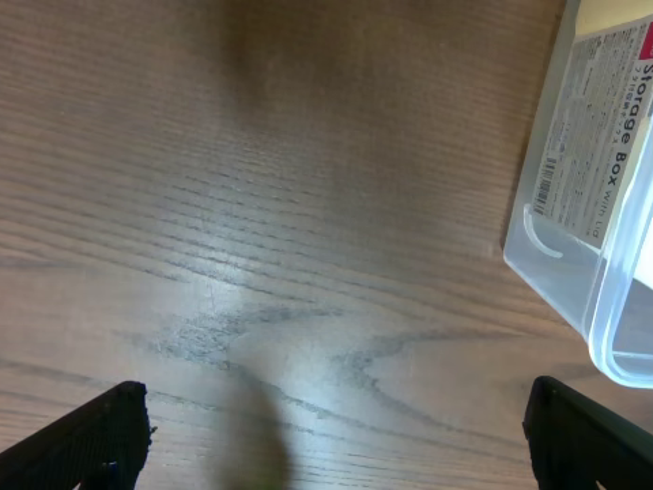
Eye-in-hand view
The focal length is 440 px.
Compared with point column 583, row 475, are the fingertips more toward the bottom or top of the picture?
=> top
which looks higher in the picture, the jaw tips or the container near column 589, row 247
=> the container near column 589, row 247
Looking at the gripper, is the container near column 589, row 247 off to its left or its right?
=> right
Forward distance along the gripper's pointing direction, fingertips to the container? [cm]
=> 7.5
